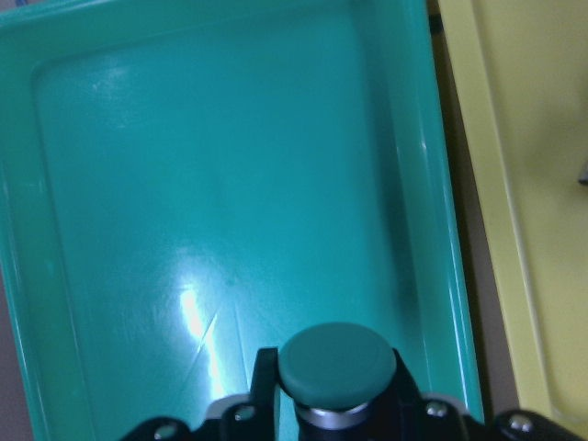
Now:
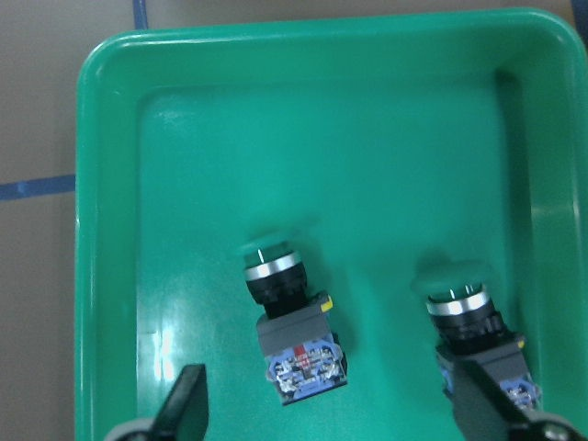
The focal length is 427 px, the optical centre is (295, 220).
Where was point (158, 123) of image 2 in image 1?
[53, 92]
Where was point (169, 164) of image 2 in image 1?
[69, 129]
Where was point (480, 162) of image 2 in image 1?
[343, 87]
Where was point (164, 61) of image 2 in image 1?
[41, 34]
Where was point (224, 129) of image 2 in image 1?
[111, 89]
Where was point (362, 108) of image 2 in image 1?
[230, 51]
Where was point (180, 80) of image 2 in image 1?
[64, 49]
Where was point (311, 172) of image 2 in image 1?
[193, 118]
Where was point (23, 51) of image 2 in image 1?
out of view
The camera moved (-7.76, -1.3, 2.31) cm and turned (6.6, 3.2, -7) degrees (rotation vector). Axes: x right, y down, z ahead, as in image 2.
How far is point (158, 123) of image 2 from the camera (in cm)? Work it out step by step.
Same point in image 1: (53, 92)
Lens distortion: small
Without the rotation = (53, 92) rotated by (-6.6, -3.2, 7) degrees = (44, 111)
Shift in x = 44 − 158 = -114 px
Pixels from centre = 44 − 295 = -251 px
Depth = (focal length × move right − pixels from centre × move ahead) ÷ shift = (427 × (-7.76) − (-251) × 2.31) ÷ (-114) = (-3313.52 − (-579.81)) ÷ (-114) = -2733.71 ÷ (-114) = 24.0 cm
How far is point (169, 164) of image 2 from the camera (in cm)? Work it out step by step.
Same point in image 1: (69, 129)
Lens distortion: small
Without the rotation = (69, 129) rotated by (-6.6, -3.2, 7) degrees = (53, 149)
Shift in x = 53 − 169 = -116 px
Pixels from centre = 53 − 295 = -242 px
Depth = (focal length × move right − pixels from centre × move ahead) ÷ shift = (427 × (-7.76) − (-242) × 2.31) ÷ (-116) = (-3313.52 − (-559.02)) ÷ (-116) = -2754.5 ÷ (-116) = 23.7 cm
